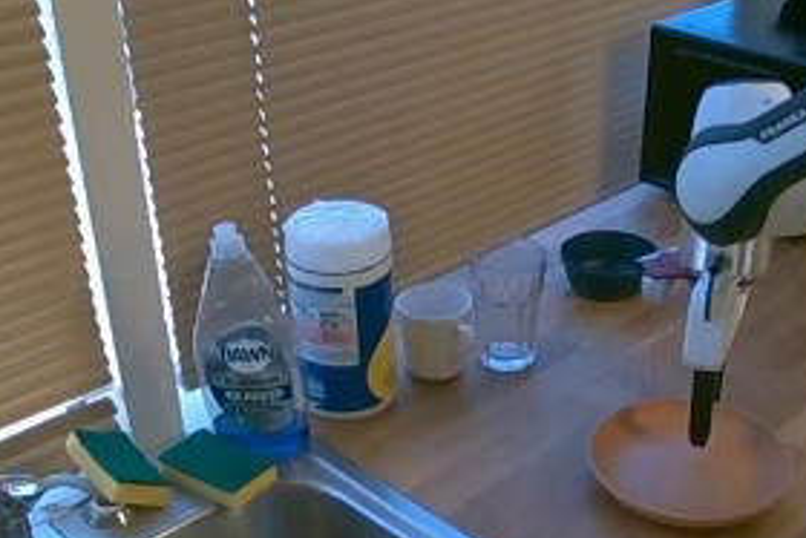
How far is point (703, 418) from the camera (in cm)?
112.5
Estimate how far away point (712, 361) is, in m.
1.05
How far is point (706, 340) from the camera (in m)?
1.05
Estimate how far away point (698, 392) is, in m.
1.11
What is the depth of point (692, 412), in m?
1.13
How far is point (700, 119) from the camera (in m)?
1.06
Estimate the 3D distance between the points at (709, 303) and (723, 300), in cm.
1.3
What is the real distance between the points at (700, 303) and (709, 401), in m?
0.12
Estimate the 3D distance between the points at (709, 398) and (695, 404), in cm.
1.6
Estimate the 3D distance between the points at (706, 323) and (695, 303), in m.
0.02
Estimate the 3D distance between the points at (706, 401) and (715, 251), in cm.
14.6
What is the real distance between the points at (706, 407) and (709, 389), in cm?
1.9
